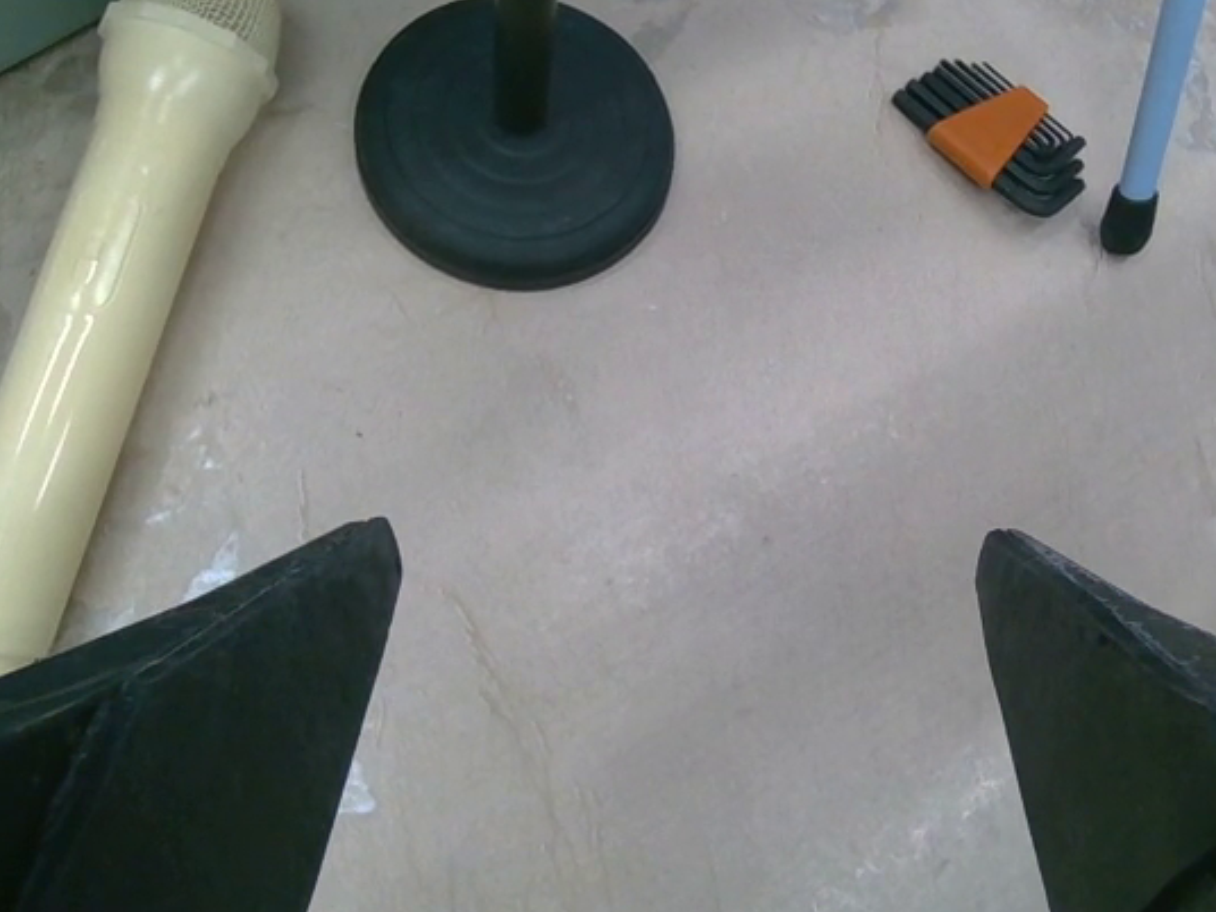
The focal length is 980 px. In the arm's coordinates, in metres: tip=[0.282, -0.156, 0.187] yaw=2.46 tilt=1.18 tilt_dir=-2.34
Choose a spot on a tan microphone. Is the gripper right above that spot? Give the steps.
Tan microphone: at (189, 28)
Going straight down, the gripper lands at: (596, 634)
Gap right in the picture ≈ -0.132 m
Gap up in the picture ≈ 0.167 m
Picture right, in the arm's axes = (cos(yaw), sin(yaw)) = (cos(2.46), sin(2.46)) = (-0.777, 0.630)
Picture up, in the arm's axes = (-sin(yaw), cos(yaw)) = (-0.630, -0.777)
Move = gap right × picture right + gap up × picture up = -0.132 × (-0.777, 0.630) + 0.167 × (-0.630, -0.777) = (-0.003, -0.213) m
New position = tip + move = (0.282, -0.156) + (-0.003, -0.213) = (0.279, -0.369) m
Length of the move = √((-0.003)² + (-0.213)²) = 0.213 m
Lined up (within 0.02 m)? 0.213 ≥ 0.02, so no
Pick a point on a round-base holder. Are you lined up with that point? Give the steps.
Round-base holder: at (518, 209)
Going straight down, the gripper lands at: (596, 634)
Gap right in the picture ≈ -0.034 m
Gap up in the picture ≈ 0.135 m
Picture right, in the arm's axes = (cos(yaw), sin(yaw)) = (cos(2.46), sin(2.46)) = (-0.777, 0.630)
Picture up, in the arm's axes = (-sin(yaw), cos(yaw)) = (-0.630, -0.777)
Move = gap right × picture right + gap up × picture up = -0.034 × (-0.777, 0.630) + 0.135 × (-0.630, -0.777) = (-0.059, -0.126) m
New position = tip + move = (0.282, -0.156) + (-0.059, -0.126) = (0.223, -0.282) m
Length of the move = √((-0.059)² + (-0.126)²) = 0.139 m
Lined up (within 0.02 m)? 0.139 ≥ 0.02, so no
